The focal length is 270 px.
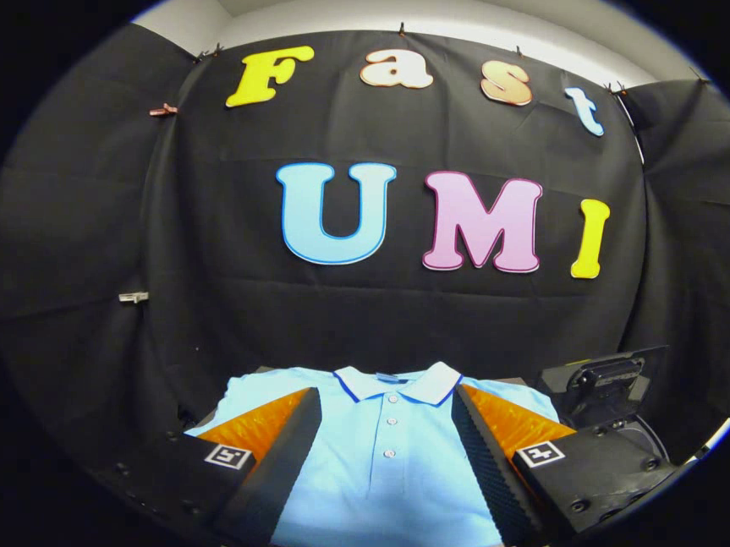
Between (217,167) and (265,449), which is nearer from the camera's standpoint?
(265,449)

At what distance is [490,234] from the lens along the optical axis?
705mm

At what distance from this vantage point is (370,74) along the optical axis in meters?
0.623

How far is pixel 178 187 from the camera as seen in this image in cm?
71.4

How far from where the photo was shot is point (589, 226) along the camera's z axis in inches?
26.05

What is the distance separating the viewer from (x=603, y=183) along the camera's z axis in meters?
0.622

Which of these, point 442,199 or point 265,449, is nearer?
point 265,449

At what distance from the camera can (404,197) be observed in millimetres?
703

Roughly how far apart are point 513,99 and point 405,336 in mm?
949

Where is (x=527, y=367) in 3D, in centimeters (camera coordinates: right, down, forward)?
(54.5, 37.7, 75.8)

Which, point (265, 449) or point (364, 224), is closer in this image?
point (265, 449)

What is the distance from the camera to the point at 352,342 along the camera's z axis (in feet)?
2.558

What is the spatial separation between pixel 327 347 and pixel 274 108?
86.3cm

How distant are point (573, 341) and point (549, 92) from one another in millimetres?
1057

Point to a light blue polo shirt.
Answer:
(386,457)

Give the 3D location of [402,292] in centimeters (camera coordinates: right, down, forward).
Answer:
(10.2, 5.9, 75.0)

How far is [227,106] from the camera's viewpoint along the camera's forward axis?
2.138 feet

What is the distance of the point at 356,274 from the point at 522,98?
0.868 m
